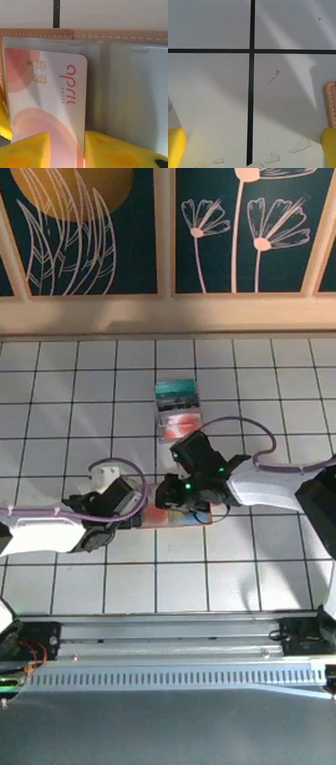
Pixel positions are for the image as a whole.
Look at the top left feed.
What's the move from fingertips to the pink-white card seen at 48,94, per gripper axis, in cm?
Left by 0.9 cm, up by 1.9 cm and forward by 1.3 cm

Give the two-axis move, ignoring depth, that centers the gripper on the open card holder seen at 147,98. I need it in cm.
Right by 3.0 cm and up by 3.2 cm

